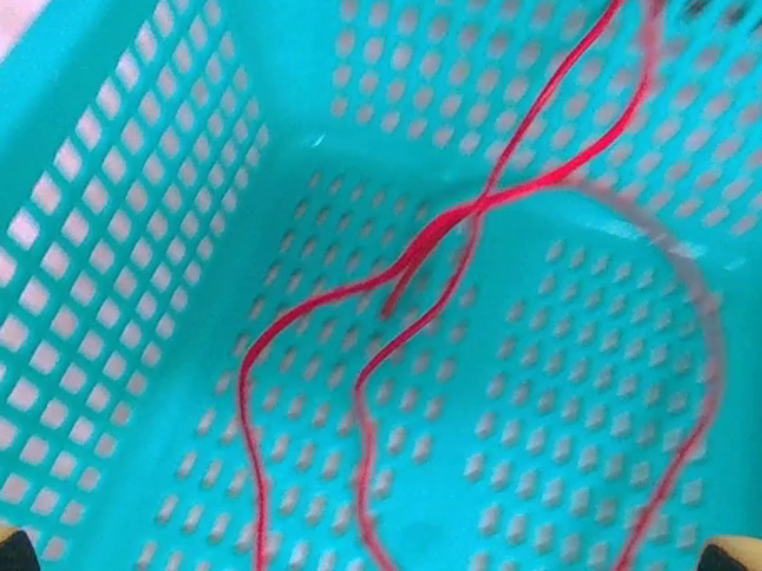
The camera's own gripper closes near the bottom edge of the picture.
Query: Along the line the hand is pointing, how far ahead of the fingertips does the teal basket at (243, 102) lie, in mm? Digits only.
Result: 171
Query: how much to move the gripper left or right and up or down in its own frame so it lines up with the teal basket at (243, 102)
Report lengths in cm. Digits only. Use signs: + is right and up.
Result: -4.2, 4.1
